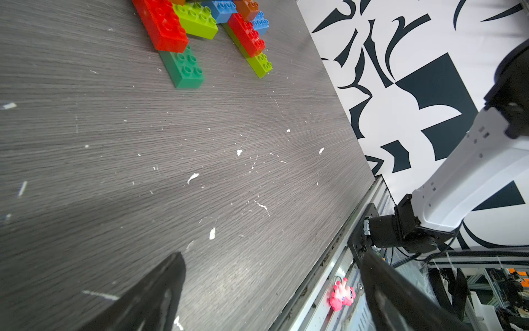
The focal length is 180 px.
Compared with the jaws, the pink toy at (340, 295) is off to the right.
The approach depth from the fingertips to the pink toy at (340, 295) is about 10.4 centimeters.
To point straight at the pink toy at (340, 295), the robot's hand shifts in its camera picture down.
